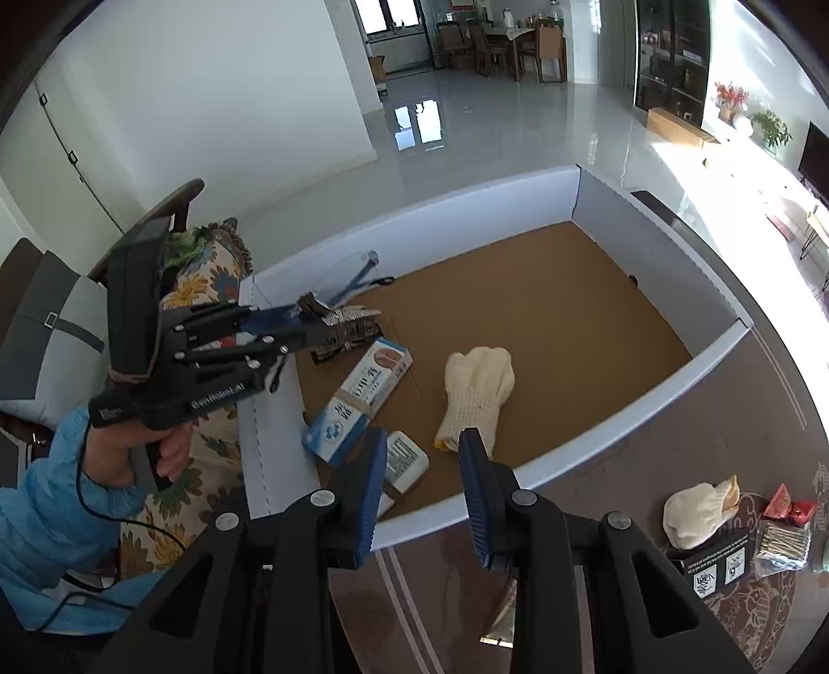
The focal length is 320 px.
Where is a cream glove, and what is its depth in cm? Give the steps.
Position in the image: (477, 394)
Opposite edges: (446, 395), (504, 404)
Apparent size = sqrt((504 - 446)^2 + (404 - 395)^2) = 59 px
Physical size: about 5.4 cm
Distance from the camera = focal length * physical size / apparent size = 320 * 5.4 / 59 = 29.3 cm
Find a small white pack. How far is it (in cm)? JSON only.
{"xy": [407, 462], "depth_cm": 28.4}
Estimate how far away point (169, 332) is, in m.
0.184
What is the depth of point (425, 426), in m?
0.313
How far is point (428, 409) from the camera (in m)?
0.322
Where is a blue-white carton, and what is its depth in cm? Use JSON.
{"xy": [358, 399], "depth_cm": 31.5}
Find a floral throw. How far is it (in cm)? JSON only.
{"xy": [208, 291], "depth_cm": 71.0}
